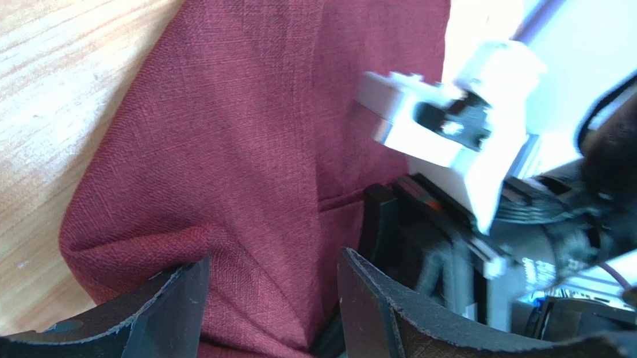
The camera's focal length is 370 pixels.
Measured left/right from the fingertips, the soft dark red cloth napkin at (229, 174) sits 19 millimeters to the left.
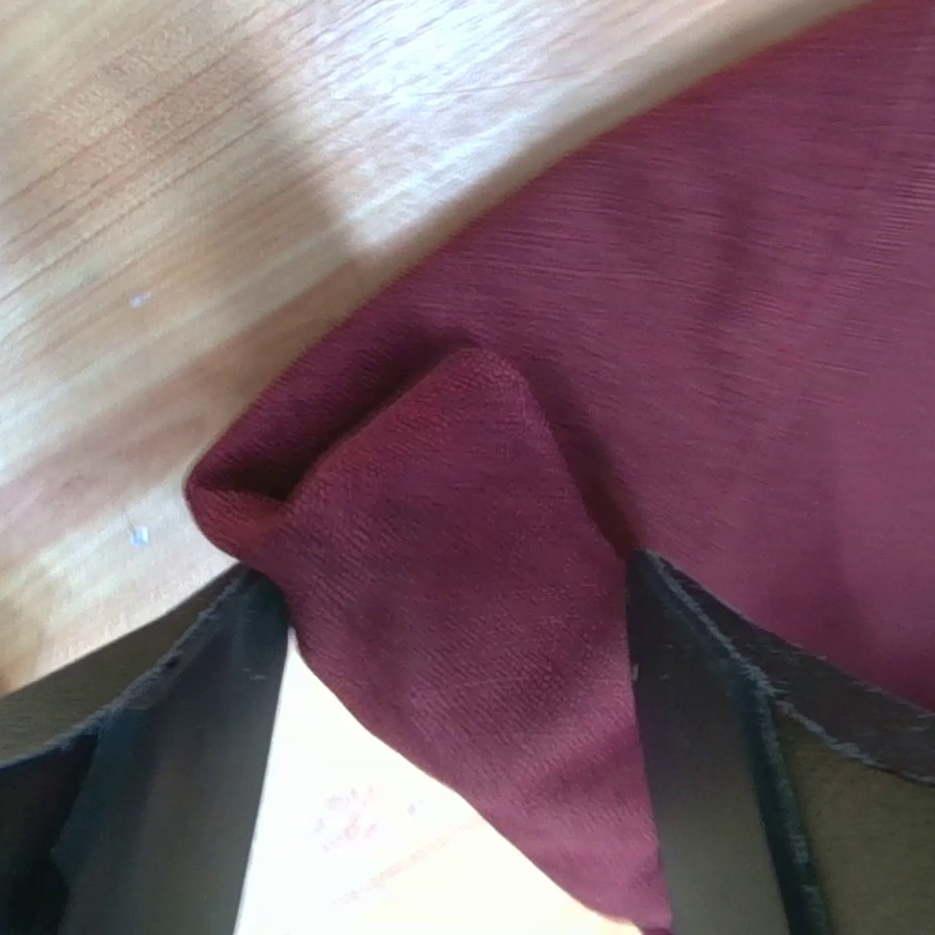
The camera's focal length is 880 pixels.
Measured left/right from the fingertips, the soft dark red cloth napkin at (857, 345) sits 83 millimeters to the right.
